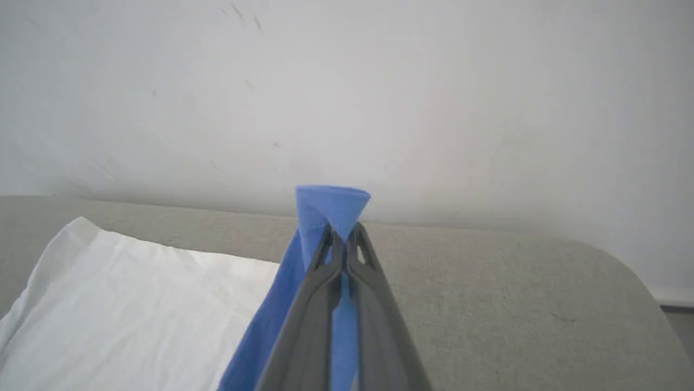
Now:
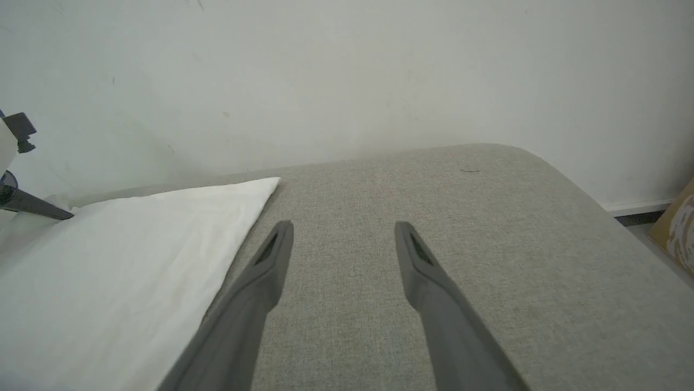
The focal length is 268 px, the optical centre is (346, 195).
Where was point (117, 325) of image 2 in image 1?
out of view
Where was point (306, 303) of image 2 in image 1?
out of view
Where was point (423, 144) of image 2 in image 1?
[496, 205]
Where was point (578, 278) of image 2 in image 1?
out of view
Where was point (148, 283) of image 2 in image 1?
out of view
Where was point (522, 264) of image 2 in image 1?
out of view
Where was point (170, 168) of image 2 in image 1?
[210, 181]
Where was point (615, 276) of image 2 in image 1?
out of view
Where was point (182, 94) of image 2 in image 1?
[224, 121]
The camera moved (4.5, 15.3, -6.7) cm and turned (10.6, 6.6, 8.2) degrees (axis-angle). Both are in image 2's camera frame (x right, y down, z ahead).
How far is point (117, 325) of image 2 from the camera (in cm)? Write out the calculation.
Match in image 1: out of view, so can't triangulate
Depth ~ 19.0 cm
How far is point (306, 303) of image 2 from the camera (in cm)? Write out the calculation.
Match in image 1: out of view, so can't triangulate
Depth ~ 19.0 cm
